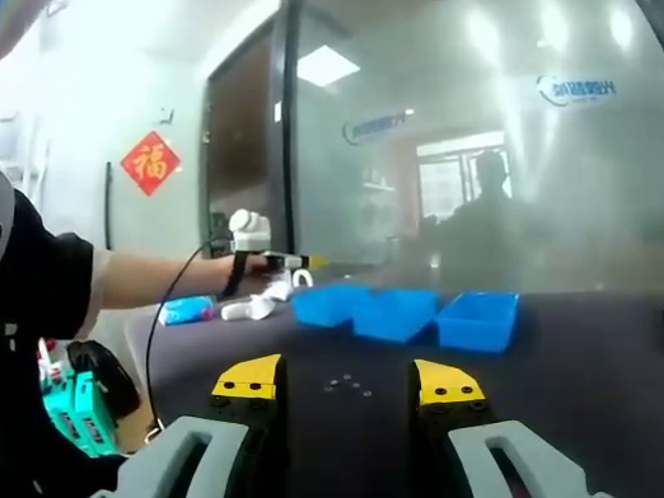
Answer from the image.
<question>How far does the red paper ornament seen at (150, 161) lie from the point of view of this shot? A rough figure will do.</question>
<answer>around 56 in</answer>
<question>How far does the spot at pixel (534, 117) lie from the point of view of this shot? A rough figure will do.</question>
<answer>around 19 in</answer>
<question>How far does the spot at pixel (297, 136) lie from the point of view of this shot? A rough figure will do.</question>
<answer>around 41 in</answer>
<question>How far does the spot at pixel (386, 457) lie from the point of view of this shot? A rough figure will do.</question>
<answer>around 7 in</answer>
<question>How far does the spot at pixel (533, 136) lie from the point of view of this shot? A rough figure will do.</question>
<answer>around 19 in</answer>
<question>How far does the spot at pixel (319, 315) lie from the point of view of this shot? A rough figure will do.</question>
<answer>around 22 in</answer>
